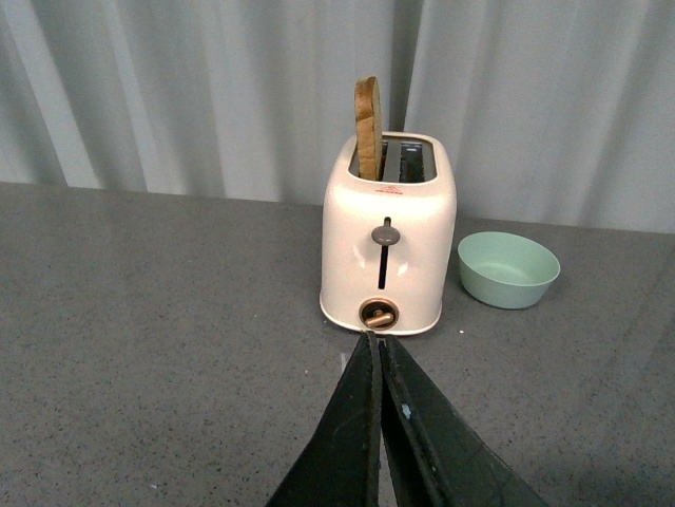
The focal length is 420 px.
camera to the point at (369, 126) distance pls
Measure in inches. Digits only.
16.3
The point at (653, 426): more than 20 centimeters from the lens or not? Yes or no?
yes
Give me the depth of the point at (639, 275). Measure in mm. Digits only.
570
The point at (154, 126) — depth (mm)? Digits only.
702
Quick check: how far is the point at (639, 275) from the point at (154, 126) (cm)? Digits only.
77.2
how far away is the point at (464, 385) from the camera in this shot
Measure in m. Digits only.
0.399
